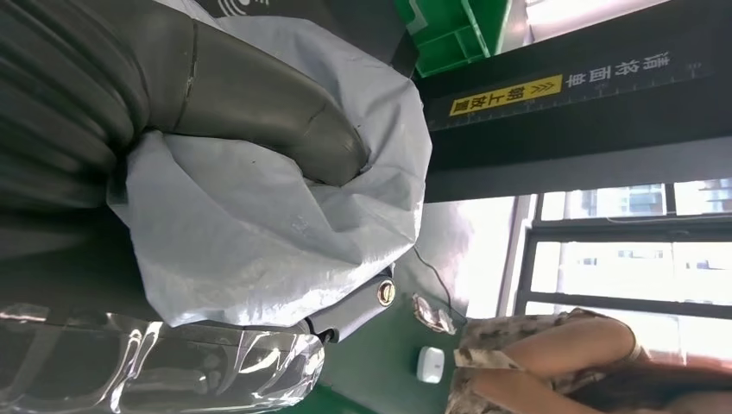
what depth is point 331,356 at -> Roughly 0.433 metres.
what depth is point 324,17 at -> Roughly 0.416 metres.
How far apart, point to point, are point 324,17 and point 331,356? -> I get 0.374 metres.
